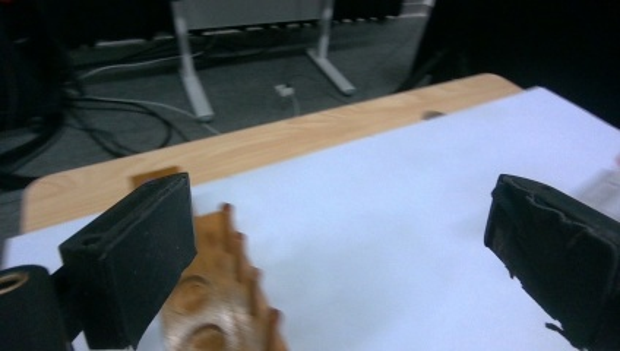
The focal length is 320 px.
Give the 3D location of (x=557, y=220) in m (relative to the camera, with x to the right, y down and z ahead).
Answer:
(0.053, 0.009, 0.067)

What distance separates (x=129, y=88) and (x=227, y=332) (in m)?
1.616

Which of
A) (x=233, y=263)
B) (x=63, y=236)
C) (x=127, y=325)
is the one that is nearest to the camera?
(x=127, y=325)

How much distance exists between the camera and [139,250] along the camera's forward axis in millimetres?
67

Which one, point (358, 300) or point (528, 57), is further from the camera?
point (528, 57)

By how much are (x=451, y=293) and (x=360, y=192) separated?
0.443 feet

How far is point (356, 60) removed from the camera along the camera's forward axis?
193.0 centimetres

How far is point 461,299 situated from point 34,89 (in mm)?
1435

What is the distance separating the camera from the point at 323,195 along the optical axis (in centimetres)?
35.1

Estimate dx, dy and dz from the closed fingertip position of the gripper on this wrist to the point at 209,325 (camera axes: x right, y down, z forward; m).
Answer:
(-0.082, 0.100, 0.114)

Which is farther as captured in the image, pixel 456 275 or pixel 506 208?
pixel 456 275

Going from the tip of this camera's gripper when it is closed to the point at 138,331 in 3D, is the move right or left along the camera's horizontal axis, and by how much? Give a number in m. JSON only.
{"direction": "left", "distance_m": 0.046}

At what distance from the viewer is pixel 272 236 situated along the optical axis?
307mm

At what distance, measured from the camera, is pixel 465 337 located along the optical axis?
26.0cm

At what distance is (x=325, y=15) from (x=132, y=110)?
1.057 meters

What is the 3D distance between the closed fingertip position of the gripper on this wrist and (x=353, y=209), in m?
0.232

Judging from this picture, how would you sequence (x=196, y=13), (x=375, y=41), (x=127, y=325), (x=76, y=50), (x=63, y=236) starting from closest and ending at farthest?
(x=127, y=325), (x=63, y=236), (x=196, y=13), (x=76, y=50), (x=375, y=41)

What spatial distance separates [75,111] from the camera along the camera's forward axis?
1355 mm

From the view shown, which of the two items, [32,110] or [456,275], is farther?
[32,110]

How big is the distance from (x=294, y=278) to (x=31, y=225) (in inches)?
10.48

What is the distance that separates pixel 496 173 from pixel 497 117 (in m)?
0.141

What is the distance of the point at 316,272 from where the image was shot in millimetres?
286

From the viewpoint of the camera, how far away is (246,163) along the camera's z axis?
400 mm

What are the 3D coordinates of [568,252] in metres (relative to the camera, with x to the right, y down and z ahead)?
(0.053, 0.016, 0.065)

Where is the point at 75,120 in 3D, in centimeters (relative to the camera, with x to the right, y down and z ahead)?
(-98.1, -23.1, 131.6)

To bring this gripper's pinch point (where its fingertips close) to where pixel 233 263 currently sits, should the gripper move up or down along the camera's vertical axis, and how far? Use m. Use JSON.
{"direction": "down", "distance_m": 0.066}

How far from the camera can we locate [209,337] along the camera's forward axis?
0.729ft
